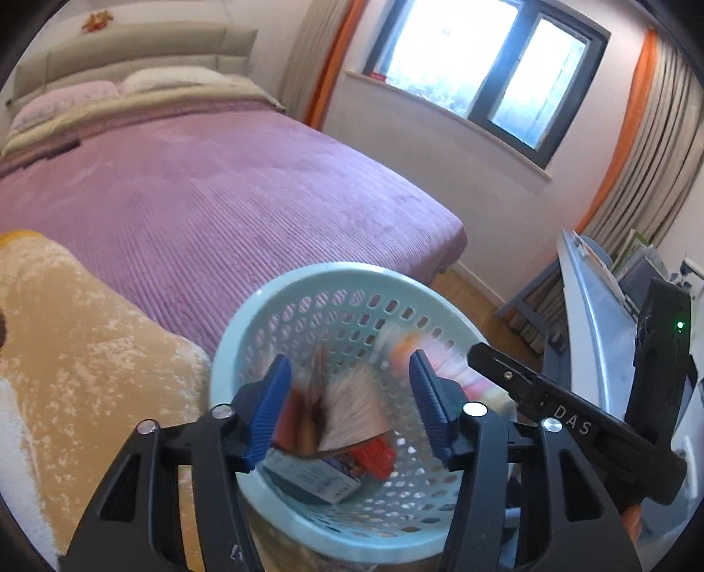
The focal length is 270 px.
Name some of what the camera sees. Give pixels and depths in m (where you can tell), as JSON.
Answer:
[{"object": "teal basket", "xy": [308, 275], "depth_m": 0.235}, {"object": "small printed box", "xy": [317, 478], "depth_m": 0.272}, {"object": "brownish wrapper", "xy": [348, 409]}]

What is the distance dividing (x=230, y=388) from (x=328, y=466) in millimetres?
205

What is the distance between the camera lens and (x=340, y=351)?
0.338 metres

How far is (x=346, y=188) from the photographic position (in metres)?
0.812

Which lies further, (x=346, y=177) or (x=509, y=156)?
(x=509, y=156)

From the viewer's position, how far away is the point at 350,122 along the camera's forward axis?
1771 millimetres

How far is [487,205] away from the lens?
1.462m

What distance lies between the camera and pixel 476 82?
1216mm

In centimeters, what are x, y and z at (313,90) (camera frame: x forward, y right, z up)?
(169.5, -31.0, 159.3)

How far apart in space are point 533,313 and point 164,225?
5.951 feet

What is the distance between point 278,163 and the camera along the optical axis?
79.4 cm

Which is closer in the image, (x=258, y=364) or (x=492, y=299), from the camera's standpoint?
(x=258, y=364)

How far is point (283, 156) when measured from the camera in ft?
2.790

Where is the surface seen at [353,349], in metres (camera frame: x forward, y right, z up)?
(0.341, 0.001, -0.073)

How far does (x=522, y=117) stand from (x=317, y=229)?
1.551 metres

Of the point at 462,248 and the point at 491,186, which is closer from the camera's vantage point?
the point at 462,248

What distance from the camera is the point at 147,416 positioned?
9.8 cm

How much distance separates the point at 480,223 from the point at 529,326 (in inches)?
28.96
